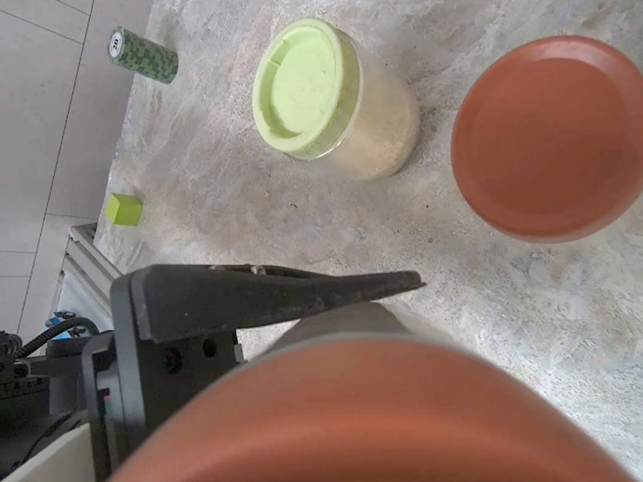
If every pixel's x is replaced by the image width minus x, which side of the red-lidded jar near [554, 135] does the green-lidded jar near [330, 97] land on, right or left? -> right
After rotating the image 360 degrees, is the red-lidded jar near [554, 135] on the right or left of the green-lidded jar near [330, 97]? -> right
